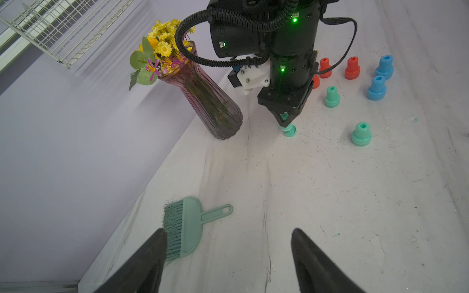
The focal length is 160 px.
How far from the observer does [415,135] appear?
253 mm

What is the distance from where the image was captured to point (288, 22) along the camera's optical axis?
0.179m

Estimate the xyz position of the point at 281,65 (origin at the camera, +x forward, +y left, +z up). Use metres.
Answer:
(0.223, -0.068, 0.101)

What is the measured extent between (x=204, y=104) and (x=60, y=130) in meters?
0.343

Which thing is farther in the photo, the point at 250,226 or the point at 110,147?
the point at 110,147

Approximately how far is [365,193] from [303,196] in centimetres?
8.7

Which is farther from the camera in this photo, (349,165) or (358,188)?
(349,165)

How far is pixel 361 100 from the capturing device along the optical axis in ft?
1.052

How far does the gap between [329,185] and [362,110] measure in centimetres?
15.3

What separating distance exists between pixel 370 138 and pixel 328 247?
17.5 centimetres

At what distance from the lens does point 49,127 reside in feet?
1.216

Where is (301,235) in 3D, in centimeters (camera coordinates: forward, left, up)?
(8.5, -3.6, -4.4)

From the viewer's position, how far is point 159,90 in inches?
20.16

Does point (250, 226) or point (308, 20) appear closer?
point (308, 20)

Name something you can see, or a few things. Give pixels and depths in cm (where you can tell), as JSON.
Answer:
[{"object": "purple glass vase", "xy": [211, 101]}, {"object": "teal hand brush", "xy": [185, 225], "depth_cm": 37.8}]

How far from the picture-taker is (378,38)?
0.370 m

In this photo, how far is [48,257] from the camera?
43.8 cm

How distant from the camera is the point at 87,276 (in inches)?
18.65
